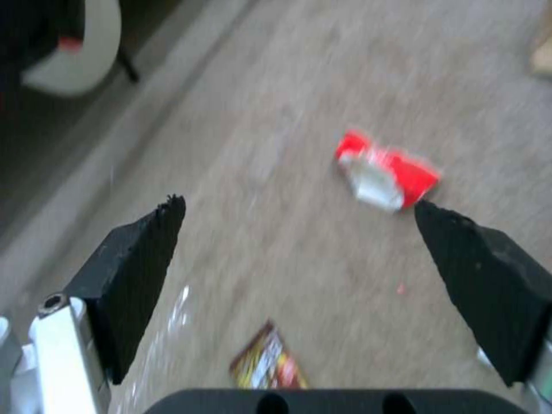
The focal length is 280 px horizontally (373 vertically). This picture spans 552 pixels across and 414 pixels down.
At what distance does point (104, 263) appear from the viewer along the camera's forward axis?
0.080 metres

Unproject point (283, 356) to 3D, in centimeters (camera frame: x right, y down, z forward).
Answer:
(0.9, 15.0, 37.5)

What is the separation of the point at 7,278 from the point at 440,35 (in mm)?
1008

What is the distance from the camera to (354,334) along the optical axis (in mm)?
370

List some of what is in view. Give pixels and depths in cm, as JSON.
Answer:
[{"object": "packet", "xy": [388, 176], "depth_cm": 39.5}]

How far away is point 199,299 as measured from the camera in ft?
1.497

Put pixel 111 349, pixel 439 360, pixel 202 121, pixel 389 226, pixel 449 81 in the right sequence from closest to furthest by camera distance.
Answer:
pixel 111 349 → pixel 439 360 → pixel 389 226 → pixel 449 81 → pixel 202 121

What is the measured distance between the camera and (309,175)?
0.507 metres

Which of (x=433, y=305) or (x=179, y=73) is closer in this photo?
(x=433, y=305)

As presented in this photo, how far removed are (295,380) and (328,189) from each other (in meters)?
0.238

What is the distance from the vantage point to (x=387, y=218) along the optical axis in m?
0.429

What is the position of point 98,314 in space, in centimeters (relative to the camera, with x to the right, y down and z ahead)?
(-4.5, 2.0, 7.0)

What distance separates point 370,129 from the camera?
20.35 inches

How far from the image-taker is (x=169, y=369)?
0.418 metres

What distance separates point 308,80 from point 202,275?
0.394 metres

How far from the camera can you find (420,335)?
0.348m

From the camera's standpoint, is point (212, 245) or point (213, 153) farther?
point (213, 153)

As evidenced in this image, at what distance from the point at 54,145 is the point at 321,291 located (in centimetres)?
83.9
